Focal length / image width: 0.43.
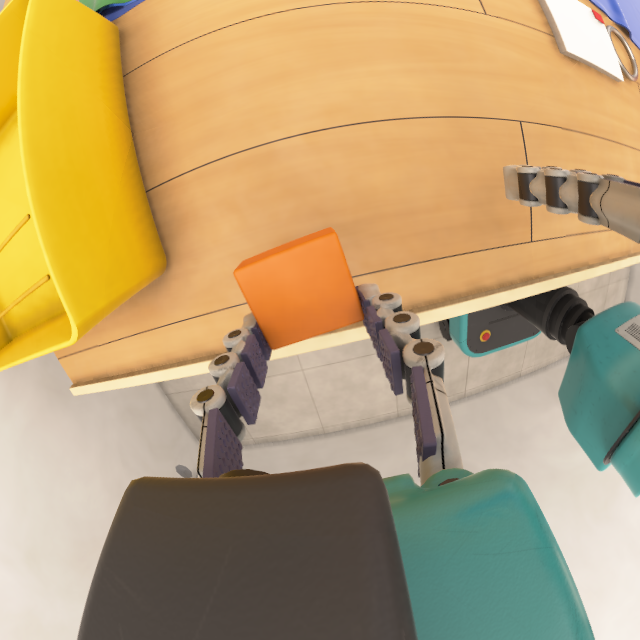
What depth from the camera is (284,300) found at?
13.8 cm

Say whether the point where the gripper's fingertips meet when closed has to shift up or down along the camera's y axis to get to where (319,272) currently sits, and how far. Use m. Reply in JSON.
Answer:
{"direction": "up", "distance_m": 0.028}

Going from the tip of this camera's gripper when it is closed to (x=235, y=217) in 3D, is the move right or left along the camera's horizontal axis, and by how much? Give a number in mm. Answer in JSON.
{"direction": "left", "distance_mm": 67}

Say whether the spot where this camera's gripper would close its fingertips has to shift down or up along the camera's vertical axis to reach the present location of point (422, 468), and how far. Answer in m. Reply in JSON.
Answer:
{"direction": "down", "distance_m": 0.034}

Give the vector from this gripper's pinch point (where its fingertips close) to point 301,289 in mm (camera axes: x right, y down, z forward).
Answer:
(-6, -20, -14)

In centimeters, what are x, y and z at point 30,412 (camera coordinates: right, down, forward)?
(-88.4, 28.3, 46.7)

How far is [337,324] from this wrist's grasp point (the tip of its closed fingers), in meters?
0.013

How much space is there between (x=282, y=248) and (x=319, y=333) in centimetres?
4.9

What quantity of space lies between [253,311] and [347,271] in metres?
0.052

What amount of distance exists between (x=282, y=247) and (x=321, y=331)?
4.9 cm

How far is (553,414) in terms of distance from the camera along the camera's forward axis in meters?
1.008

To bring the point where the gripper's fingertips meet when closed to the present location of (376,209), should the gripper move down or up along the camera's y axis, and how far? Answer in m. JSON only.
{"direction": "up", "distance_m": 0.097}

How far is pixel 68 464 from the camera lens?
545mm

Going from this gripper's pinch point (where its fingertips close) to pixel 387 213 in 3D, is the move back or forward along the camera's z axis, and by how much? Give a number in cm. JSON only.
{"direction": "forward", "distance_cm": 6.6}

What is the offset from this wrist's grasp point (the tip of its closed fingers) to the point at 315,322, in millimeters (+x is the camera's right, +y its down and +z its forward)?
(1, -3, -5)

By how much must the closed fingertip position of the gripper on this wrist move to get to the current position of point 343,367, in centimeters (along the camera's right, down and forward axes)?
(10.7, 20.5, 104.8)

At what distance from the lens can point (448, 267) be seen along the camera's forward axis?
0.239m

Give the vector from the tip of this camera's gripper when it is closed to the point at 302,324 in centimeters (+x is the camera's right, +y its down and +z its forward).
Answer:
(-0.6, -0.2, -0.5)

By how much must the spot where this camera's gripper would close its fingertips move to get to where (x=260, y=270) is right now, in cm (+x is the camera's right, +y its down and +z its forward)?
(-2.6, -2.9, -1.9)

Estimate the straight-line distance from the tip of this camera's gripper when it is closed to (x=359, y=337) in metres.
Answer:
0.113
